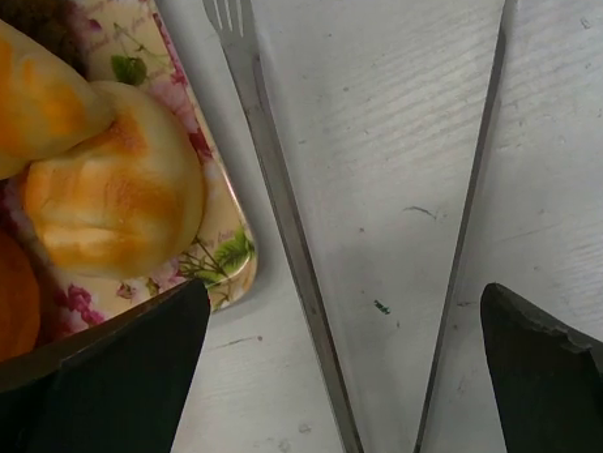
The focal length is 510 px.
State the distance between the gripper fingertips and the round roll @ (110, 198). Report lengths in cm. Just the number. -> 10.2
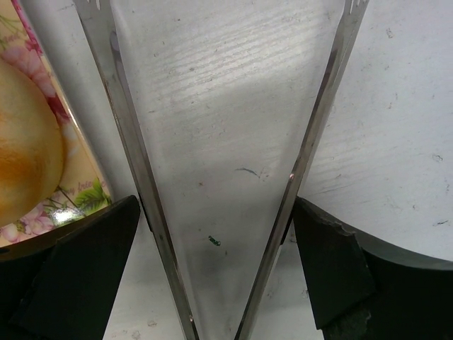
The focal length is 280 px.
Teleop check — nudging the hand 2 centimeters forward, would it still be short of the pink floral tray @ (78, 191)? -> no
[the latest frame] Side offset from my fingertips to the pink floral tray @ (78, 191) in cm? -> left: 7.6
